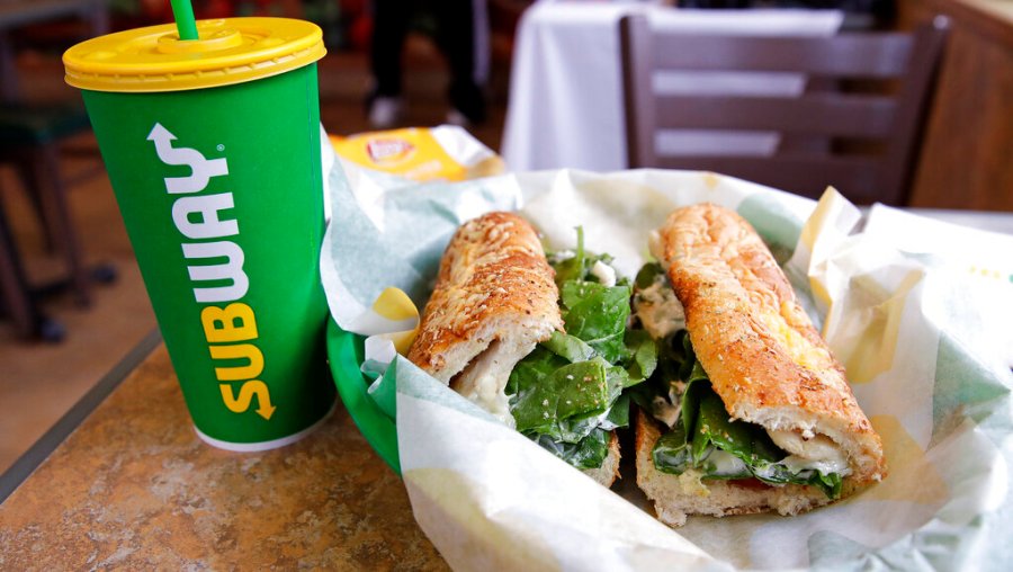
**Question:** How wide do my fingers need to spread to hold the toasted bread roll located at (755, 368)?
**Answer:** Around 78 millimeters

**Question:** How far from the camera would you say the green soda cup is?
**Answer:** Around 373 millimeters

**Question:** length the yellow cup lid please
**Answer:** Around 91 millimeters

